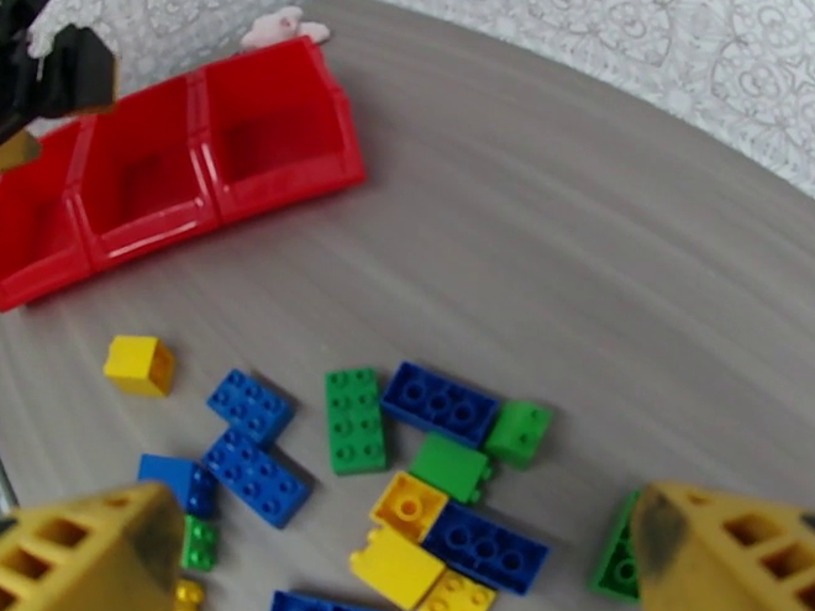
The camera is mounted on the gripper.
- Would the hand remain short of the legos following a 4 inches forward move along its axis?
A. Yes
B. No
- A.
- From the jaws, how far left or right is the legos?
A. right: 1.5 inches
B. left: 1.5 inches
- B.
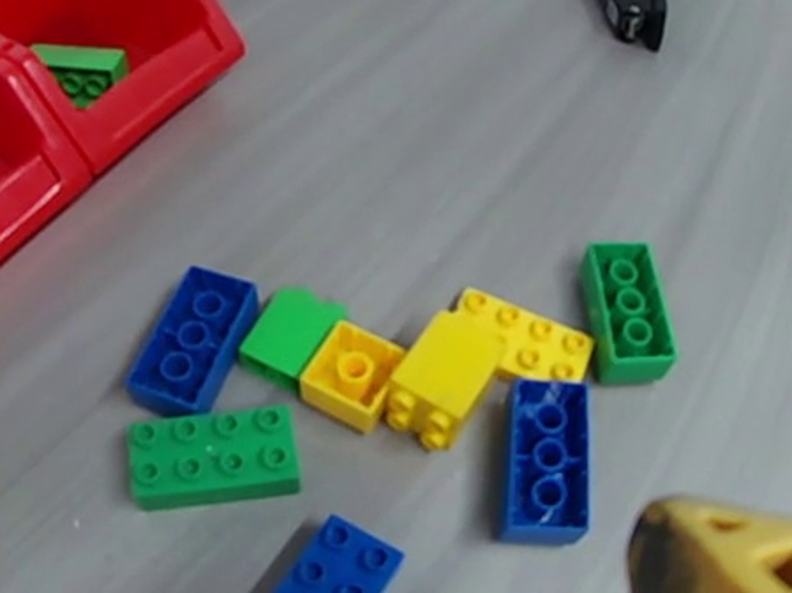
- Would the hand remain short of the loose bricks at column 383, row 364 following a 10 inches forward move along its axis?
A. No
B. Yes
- A.
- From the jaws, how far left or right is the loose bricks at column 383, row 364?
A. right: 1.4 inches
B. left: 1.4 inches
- A.
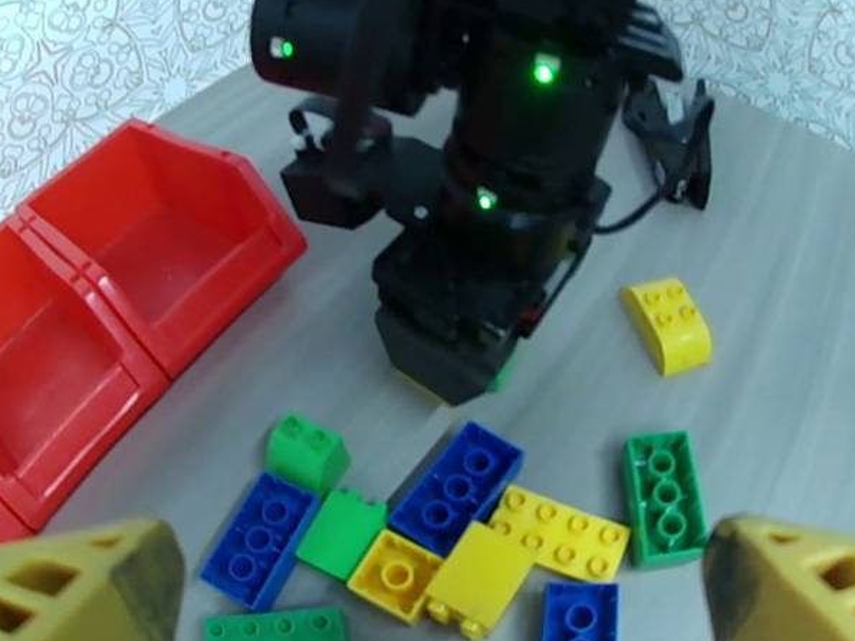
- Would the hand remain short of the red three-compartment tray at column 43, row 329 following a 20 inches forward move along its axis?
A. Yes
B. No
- B.
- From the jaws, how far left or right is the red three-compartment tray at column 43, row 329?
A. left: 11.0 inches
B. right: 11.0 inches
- A.
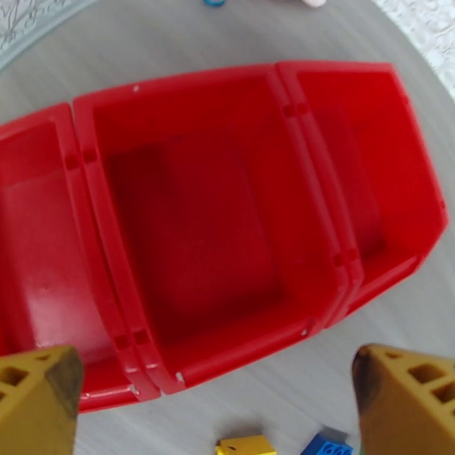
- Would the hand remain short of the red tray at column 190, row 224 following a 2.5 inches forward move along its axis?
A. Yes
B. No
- A.
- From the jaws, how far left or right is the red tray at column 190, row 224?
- Left: 0.6 inches.
